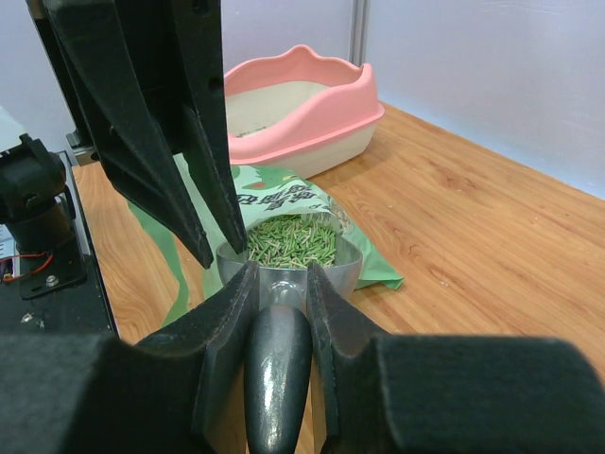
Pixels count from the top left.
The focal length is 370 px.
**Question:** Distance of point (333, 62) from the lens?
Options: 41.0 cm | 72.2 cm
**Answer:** 72.2 cm

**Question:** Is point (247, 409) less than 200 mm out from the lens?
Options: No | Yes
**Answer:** Yes

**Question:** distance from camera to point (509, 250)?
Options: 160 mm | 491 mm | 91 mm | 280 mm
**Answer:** 491 mm

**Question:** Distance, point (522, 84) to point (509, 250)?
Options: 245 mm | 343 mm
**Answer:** 343 mm

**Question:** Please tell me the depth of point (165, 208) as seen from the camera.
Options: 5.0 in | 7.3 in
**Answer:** 7.3 in

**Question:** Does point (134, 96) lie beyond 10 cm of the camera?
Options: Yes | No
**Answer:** Yes

